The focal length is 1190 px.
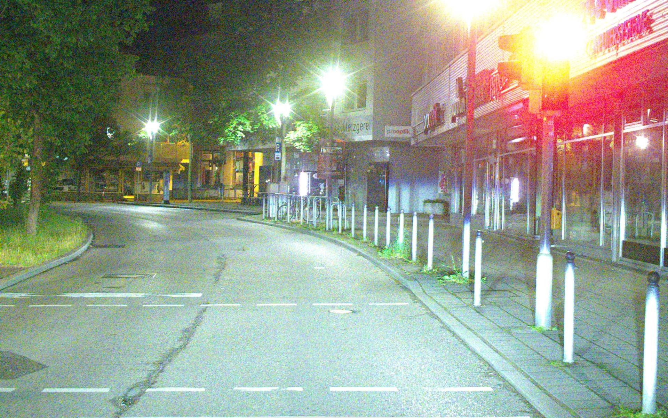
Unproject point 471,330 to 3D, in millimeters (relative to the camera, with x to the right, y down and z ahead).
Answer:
(1446, 1289, 12309)

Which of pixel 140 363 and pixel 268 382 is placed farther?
pixel 140 363

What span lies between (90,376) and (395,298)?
702cm

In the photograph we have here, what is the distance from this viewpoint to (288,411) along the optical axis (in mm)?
8025

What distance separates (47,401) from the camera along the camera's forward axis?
8.38 meters

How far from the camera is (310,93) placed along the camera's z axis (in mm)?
53914

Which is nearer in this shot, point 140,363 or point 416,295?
point 140,363

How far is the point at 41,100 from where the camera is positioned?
2705 cm

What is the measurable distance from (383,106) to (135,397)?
4548cm

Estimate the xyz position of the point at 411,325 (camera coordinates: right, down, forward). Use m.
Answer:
(0.87, 1.30, 12.93)

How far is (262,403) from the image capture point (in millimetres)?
8321

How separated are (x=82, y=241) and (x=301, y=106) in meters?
27.7

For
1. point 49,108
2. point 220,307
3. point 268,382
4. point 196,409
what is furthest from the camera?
point 49,108

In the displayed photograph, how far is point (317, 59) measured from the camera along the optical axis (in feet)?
180

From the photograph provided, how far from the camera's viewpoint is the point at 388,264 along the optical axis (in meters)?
21.3

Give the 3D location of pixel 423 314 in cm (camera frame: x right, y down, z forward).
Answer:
(108, 128, 1404)

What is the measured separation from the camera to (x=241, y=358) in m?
10.4

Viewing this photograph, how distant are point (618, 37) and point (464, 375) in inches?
349

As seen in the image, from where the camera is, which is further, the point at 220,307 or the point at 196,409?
the point at 220,307

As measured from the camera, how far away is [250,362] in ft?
33.3

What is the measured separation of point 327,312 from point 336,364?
3985mm

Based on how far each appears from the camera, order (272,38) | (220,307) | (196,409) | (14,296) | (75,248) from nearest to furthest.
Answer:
(196,409) → (220,307) → (14,296) → (75,248) → (272,38)

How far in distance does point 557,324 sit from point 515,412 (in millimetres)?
3874
